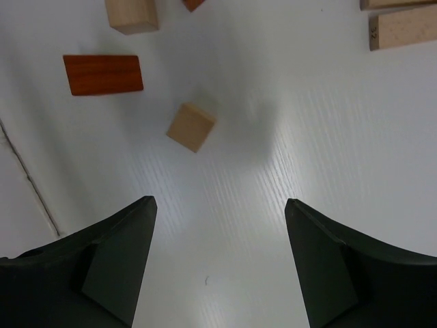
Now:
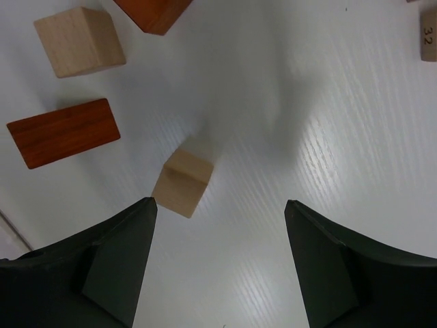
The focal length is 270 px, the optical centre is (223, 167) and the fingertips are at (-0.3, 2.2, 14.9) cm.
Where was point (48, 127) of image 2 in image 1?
[93, 66]
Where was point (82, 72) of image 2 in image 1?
[129, 26]
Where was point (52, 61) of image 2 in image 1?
[108, 12]
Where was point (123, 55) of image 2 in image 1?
[157, 21]
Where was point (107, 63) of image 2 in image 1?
[151, 20]
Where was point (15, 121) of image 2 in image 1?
[69, 55]
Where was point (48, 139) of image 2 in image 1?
[91, 75]
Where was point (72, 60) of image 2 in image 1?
[125, 13]
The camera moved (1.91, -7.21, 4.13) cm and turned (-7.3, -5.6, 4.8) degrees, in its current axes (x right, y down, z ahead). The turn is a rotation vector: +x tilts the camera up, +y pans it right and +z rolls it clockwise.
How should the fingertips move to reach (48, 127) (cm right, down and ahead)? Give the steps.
In image 1: (93, 66)
Lens distortion: small
Corrected for the turn = (93, 66) rotated by (7.3, 5.6, -4.8) degrees = (109, 41)
Disparity in y = 41 − 127 = -86 px
Pixels from centre = 41 − 167 = -126 px
Depth = (focal length × move down − pixels from centre × move ahead) ÷ disparity = (270 × (-7.21) − (-126) × 4.13) ÷ (-86) = (-1946.7 − (-520.38)) ÷ (-86) = -1426.32 ÷ (-86) = 16.6 cm
Right of the camera = (x − centre x) × depth ÷ focal length = (48 − 223) × 16.6 ÷ 270 = -10.8 cm
Down from the camera = (y − centre y) × depth ÷ focal length = (127 − 167) × 16.6 ÷ 270 = -2.5 cm
Offset = (right, down, depth) − fingertips = (-10.8, -2.5, 16.6) − (-0.3, 2.2, 14.9) = (-10.5, -4.7, 1.7) cm
Between the fingers? no
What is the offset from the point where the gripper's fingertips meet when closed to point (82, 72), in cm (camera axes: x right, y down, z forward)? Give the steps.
In image 1: (129, 26)
Lens distortion: small
Corrected for the turn = (129, 26) rotated by (7.3, 5.6, -4.8) degrees = (138, -8)
Disparity in y = -8 − 72 = -80 px
Pixels from centre = -8 − 167 = -175 px
Depth = (focal length × move down − pixels from centre × move ahead) ÷ disparity = (270 × (-7.21) − (-175) × 4.13) ÷ (-80) = (-1946.7 − (-722.75)) ÷ (-80) = -1223.95 ÷ (-80) = 15.3 cm
Right of the camera ≈ -8.1 cm
Down from the camera ≈ -5.5 cm
Offset = (right, down, depth) − fingertips = (-8.1, -5.5, 15.3) − (-0.3, 2.2, 14.9) = (-7.8, -7.7, 0.4) cm
Between the fingers? no
